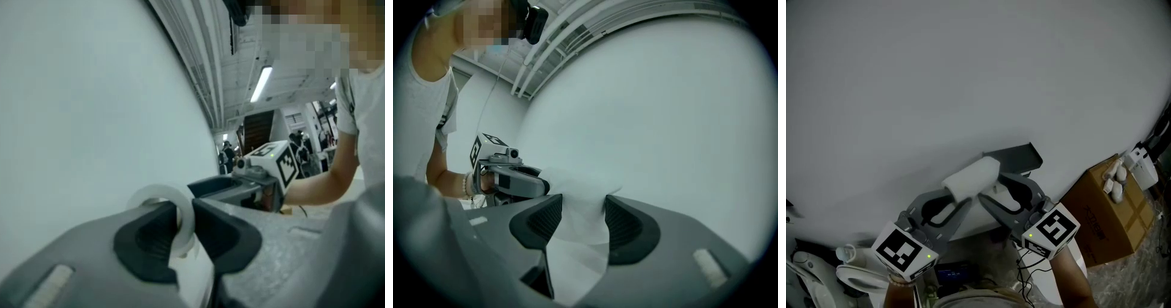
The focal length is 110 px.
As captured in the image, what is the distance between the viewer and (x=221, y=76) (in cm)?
156.1

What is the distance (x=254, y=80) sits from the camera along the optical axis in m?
2.10

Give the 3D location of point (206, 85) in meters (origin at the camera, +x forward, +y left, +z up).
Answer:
(1.828, -0.284, 1.270)

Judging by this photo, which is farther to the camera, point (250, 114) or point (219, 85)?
point (250, 114)

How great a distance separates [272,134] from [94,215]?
213.84 inches

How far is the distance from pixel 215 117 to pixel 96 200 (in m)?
3.41

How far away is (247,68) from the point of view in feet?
5.85

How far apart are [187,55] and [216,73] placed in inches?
21.81

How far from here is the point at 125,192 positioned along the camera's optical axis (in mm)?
201

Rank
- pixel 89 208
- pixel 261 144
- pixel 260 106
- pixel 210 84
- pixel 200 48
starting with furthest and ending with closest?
pixel 261 144, pixel 260 106, pixel 210 84, pixel 200 48, pixel 89 208

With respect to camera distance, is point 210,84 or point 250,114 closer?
point 210,84

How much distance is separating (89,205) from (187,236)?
0.509 ft

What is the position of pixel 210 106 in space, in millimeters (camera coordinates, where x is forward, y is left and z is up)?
(2557, -465, 1163)

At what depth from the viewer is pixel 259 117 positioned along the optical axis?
3.75m

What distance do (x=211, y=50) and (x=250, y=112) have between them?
2954 millimetres

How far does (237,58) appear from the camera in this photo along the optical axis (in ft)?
5.04

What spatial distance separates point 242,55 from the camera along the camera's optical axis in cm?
147.1

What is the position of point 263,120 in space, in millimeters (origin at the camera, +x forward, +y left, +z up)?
(3820, -2745, 1252)

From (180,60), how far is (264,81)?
168.8cm

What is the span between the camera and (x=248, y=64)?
5.482 ft

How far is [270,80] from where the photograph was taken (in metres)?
2.05

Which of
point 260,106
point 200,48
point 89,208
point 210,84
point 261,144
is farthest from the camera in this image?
point 261,144

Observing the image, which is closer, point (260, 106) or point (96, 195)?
point (96, 195)
